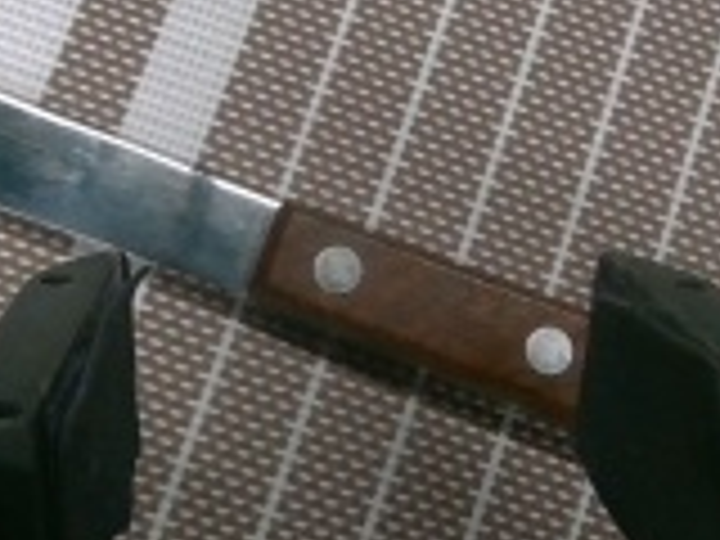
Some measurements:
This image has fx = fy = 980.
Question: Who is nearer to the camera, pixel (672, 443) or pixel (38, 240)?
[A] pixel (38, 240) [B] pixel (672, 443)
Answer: [B]

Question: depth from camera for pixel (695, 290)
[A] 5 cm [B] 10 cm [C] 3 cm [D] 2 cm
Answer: [B]

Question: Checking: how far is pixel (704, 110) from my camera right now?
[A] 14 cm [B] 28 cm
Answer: [A]

